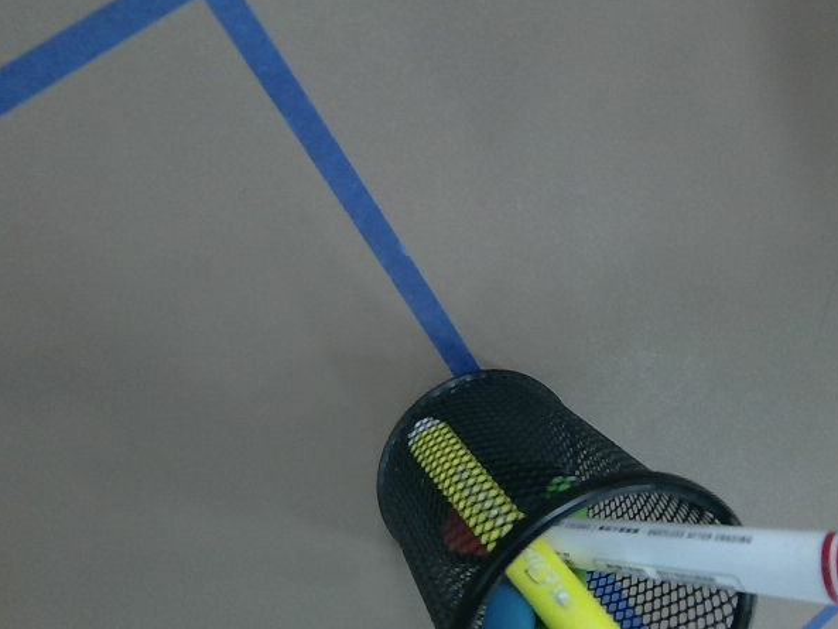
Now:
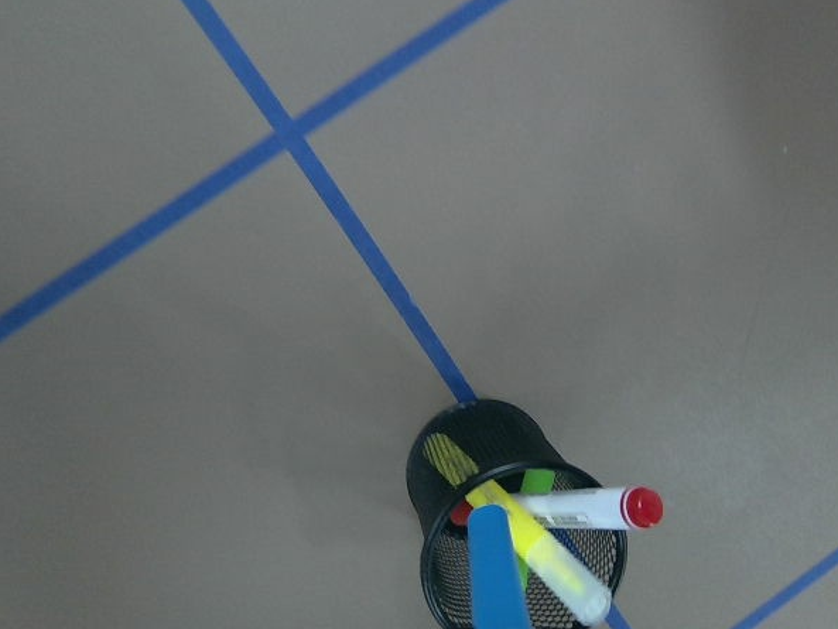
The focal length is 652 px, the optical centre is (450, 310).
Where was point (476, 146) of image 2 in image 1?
[503, 6]
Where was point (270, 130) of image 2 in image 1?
out of view
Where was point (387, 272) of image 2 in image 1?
[366, 202]
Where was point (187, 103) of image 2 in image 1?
out of view
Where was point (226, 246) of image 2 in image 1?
[94, 155]
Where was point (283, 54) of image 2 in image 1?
out of view
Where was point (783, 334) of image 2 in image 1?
out of view
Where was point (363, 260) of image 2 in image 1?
[329, 184]
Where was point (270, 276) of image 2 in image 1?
[174, 207]
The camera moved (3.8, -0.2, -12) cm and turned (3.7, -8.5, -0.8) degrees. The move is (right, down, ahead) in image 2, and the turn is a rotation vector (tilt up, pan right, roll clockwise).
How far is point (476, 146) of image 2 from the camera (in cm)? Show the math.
Match in image 1: (503, 6)
Lens distortion: small
With the camera's turn undone = (503, 6) rotated by (-3.7, 8.5, 0.8) degrees = (603, 51)
Shift in x = 603 - 476 = 127 px
Pixels from centre = 603 - 450 = 153 px
Depth = (focal length × move right - pixels from centre × move ahead) / shift = (652 × 3.8 - 153 × (-12)) / 127 = (2477.6 - (-1836)) / 127 = 4313.6 / 127 = 34.0 cm
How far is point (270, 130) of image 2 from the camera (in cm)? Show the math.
Match in image 1: out of view, so can't triangulate
Depth ≈ 31.9 cm
